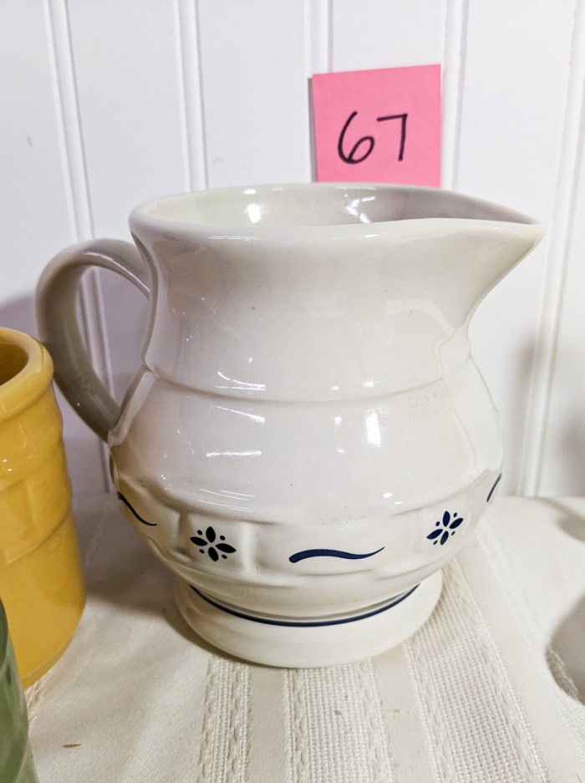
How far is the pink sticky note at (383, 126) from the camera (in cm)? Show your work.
Endpoints: (312, 126), (441, 126)
Actual span ~ 8.2 cm
Apparent span = 441 - 312 = 129 px
Focal length ~ 700 px
Distance = focal length * actual span / apparent span = 700 * 8.2 / 129 = 44.5 cm
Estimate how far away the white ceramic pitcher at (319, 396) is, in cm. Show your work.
Endpoints: (44, 270), (515, 267)
Actual span ~ 19.9 cm
Apparent span = sqrt((515 - 44)**2 + (270 - 267)**2) = 471 px
Distance = focal length * actual span / apparent span = 700 * 19.9 / 471 = 29.6 cm
